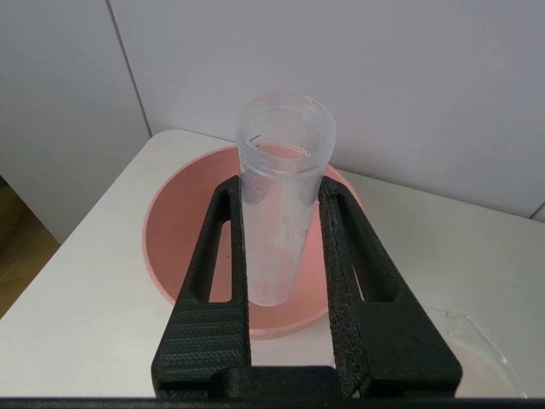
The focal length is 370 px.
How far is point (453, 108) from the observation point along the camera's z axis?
0.292 m

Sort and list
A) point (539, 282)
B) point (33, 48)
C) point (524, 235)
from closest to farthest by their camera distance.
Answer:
1. point (539, 282)
2. point (524, 235)
3. point (33, 48)

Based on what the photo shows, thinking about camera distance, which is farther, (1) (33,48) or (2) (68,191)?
(2) (68,191)

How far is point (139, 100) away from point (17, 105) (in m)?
0.214

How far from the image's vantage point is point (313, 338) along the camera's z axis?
0.281m

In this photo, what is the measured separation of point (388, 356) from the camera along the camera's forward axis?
0.226 feet

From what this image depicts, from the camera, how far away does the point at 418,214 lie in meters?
0.348

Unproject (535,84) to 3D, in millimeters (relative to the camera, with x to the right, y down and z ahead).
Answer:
(179, -82, 259)

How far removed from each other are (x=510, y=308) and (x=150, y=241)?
0.277 metres

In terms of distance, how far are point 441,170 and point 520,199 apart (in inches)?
2.85

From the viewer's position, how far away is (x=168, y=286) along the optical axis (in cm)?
23.3

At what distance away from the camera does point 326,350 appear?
27.4 cm

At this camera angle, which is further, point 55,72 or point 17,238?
point 17,238

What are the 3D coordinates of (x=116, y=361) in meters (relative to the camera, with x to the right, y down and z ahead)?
(-0.118, 0.118, 0.267)

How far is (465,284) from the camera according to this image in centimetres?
30.5

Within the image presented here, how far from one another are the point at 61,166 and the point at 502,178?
1.955 ft

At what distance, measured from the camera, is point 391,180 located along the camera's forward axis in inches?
14.68
